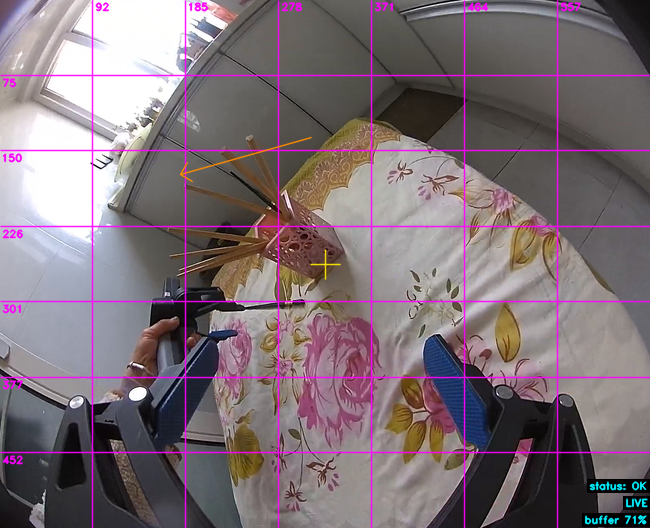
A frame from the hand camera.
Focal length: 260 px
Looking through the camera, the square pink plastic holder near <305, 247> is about 349 mm away.
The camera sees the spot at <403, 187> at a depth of 335 mm.
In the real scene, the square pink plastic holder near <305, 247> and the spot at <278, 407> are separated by 241 mm, point to point.
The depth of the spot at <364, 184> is 399 mm.
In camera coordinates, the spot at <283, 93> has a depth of 848 mm.
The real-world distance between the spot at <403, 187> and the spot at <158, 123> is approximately 970 mm.
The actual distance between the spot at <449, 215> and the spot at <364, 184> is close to 173 mm.
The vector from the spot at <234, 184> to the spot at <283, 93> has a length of 445 mm.
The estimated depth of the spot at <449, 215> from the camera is 263 mm.
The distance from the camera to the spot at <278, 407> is 334 mm.
